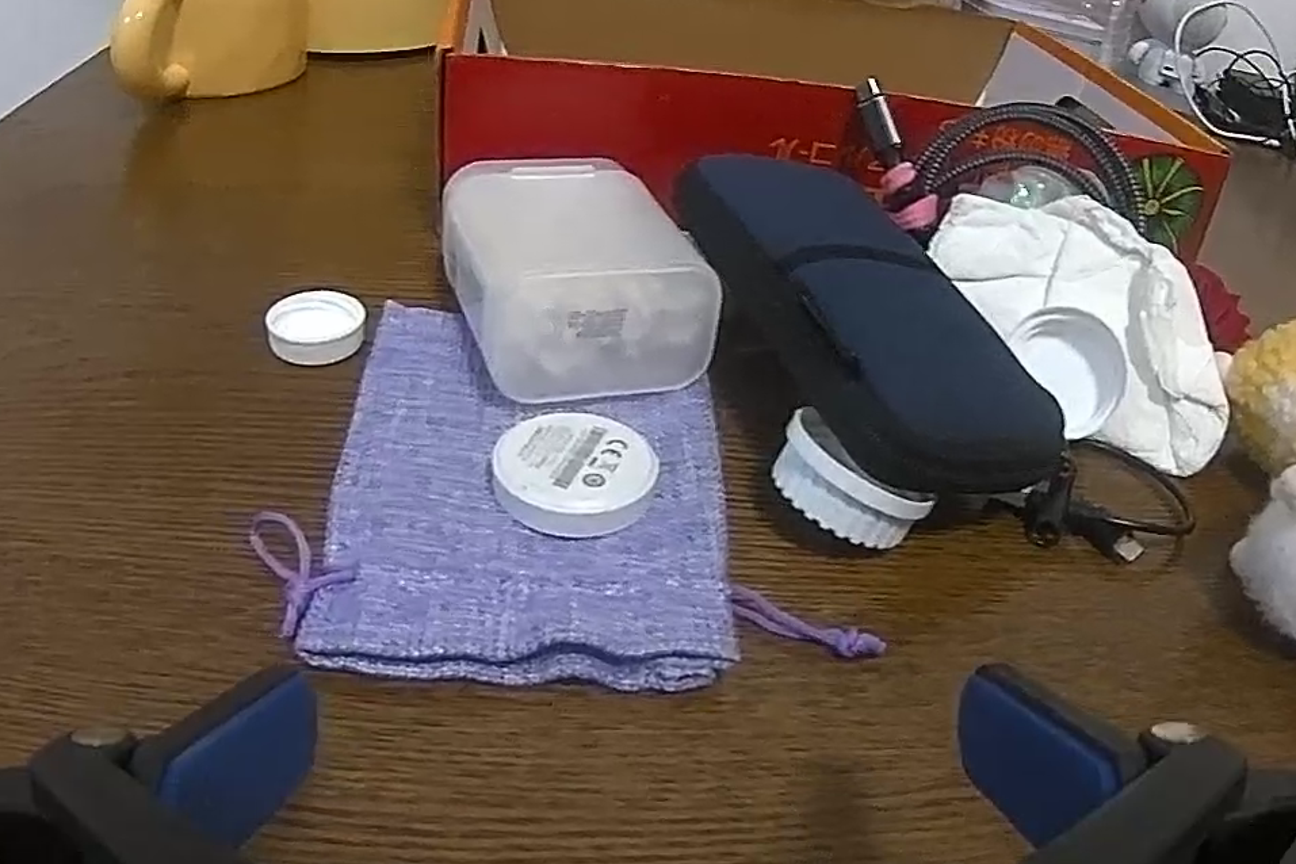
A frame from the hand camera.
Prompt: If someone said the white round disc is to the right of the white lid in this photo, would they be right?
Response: yes

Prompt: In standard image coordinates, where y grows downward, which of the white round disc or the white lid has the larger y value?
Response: the white round disc

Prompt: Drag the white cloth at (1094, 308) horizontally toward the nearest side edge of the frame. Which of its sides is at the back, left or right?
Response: left

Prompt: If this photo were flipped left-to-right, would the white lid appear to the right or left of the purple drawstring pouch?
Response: right

